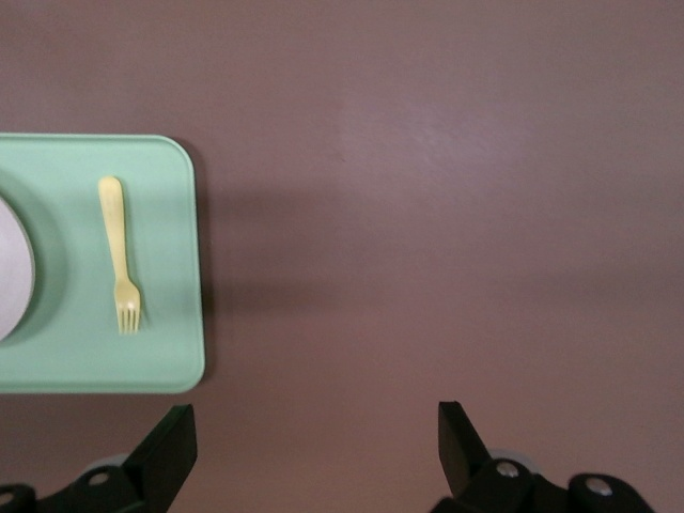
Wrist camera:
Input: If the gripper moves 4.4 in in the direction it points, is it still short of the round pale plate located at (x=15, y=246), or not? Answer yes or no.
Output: yes
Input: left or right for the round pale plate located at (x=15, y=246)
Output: left
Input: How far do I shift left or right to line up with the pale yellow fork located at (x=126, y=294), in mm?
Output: left by 212 mm
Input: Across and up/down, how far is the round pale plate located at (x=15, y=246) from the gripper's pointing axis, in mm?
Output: left by 318 mm / up by 43 mm
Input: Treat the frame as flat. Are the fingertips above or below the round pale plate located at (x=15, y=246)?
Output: below
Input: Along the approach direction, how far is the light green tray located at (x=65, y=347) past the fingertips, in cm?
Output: about 26.9 cm
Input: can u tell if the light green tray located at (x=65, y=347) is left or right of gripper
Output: left
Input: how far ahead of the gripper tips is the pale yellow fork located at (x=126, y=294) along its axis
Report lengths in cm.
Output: about 26.3 cm
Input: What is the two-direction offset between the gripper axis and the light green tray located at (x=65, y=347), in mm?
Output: left by 284 mm / down by 67 mm
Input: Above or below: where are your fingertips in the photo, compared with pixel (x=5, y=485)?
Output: above
